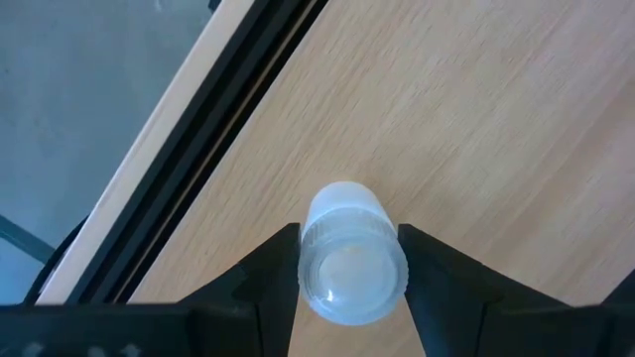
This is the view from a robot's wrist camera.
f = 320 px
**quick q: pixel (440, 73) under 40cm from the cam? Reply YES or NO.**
YES

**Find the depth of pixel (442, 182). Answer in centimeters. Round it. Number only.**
15

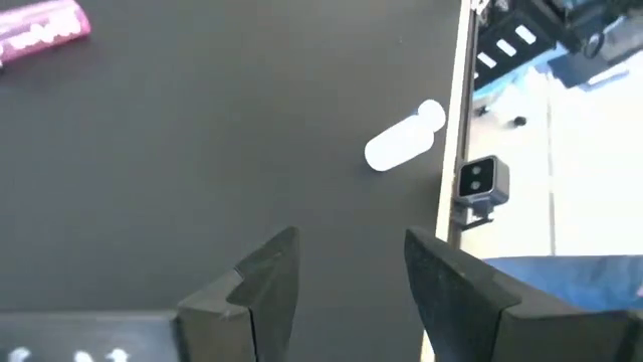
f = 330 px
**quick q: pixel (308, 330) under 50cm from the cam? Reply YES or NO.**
YES

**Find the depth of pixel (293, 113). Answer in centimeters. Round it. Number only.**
29

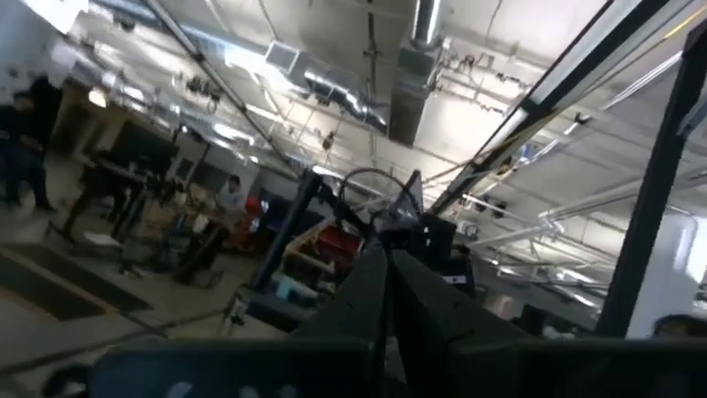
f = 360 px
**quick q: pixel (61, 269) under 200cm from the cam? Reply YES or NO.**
NO

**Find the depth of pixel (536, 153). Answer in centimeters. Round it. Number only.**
332

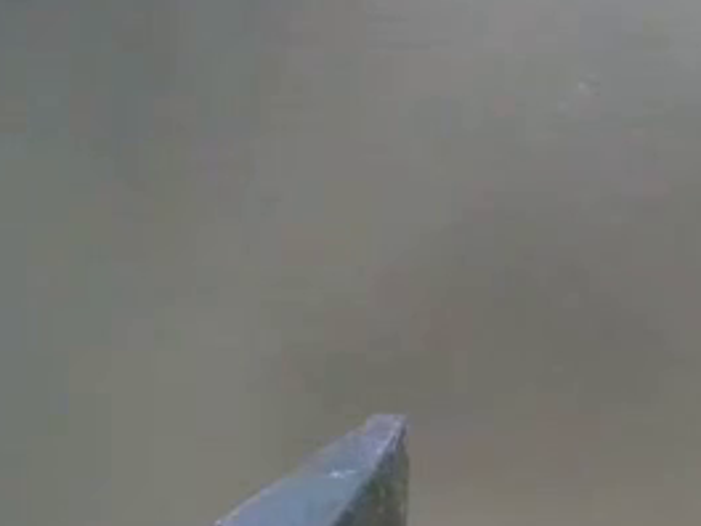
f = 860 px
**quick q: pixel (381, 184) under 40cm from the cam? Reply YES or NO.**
YES

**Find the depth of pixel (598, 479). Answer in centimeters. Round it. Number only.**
21

